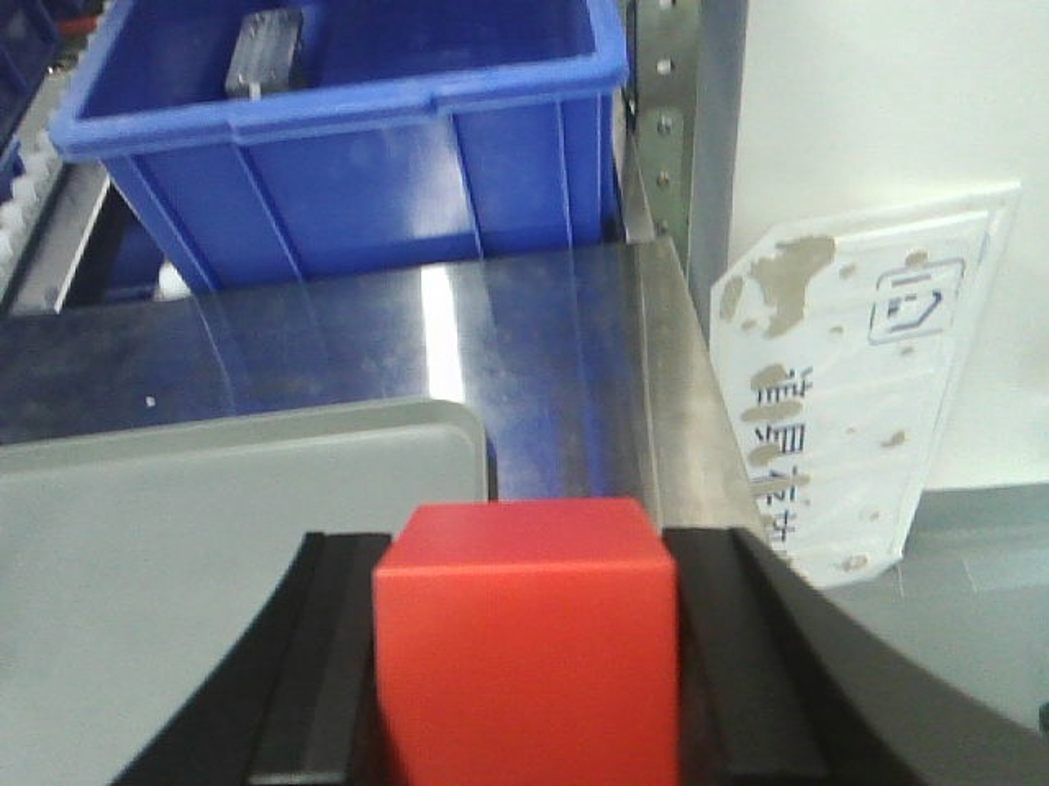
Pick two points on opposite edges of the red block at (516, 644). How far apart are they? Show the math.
Real span ≈ 3.5 cm
Edge pixels: (374, 649), (680, 640)
Span in the image = √((680 - 374)² + (649 - 640)²) = 306 px
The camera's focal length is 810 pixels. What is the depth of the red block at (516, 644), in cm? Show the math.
Distance = focal length · real span / span in the image = 810 · 3.5 / 306 = 9.3 cm
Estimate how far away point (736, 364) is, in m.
0.935
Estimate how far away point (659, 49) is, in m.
0.630
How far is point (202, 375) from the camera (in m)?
0.499
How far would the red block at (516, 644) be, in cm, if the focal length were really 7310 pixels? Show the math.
Distance = focal length · real span / span in the image = 7310 · 3.5 / 306 = 83.6 cm
